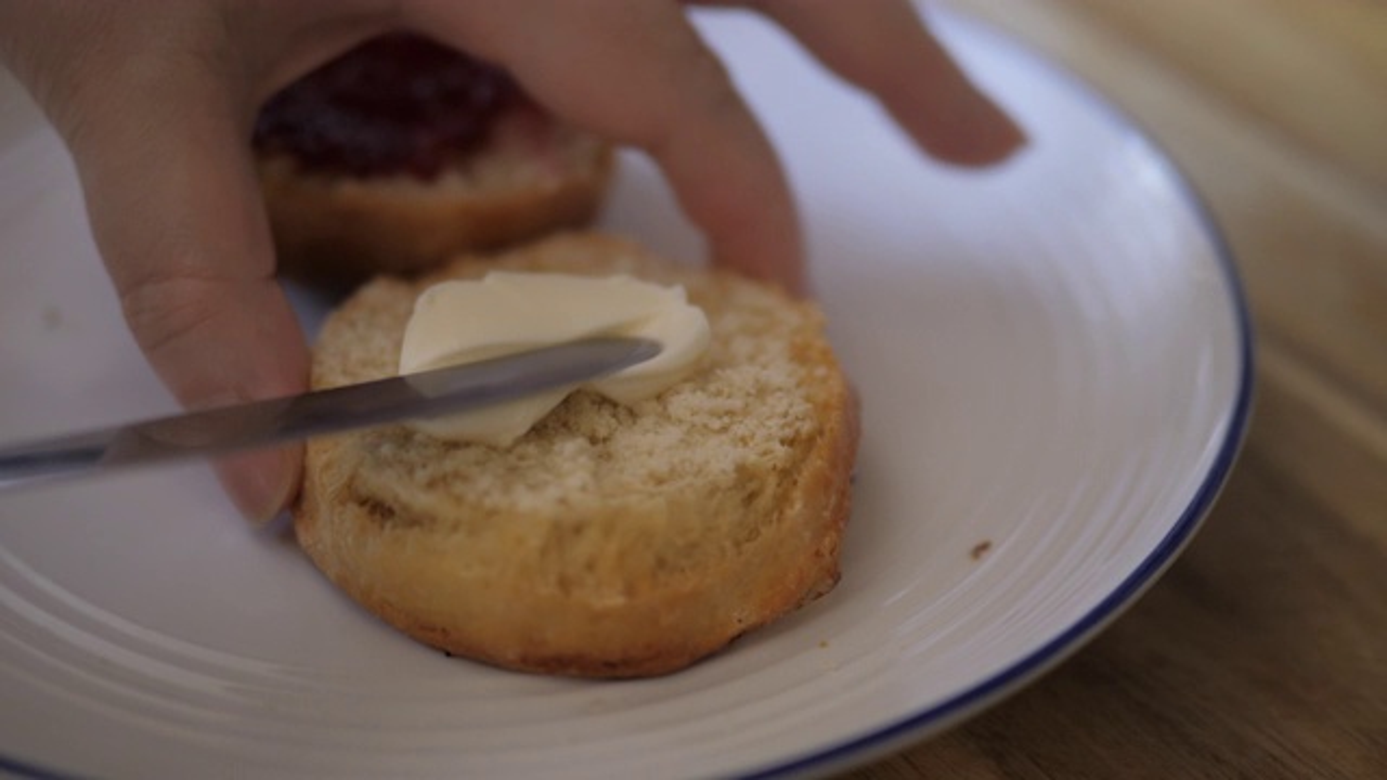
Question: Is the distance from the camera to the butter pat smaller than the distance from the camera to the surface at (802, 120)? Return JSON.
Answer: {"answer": true}

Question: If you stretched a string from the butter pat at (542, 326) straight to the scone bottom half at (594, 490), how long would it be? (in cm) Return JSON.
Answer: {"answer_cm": 2.4}

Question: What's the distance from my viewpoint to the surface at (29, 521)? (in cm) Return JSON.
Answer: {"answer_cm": 28.9}

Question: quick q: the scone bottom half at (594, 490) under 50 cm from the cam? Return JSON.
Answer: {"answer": true}

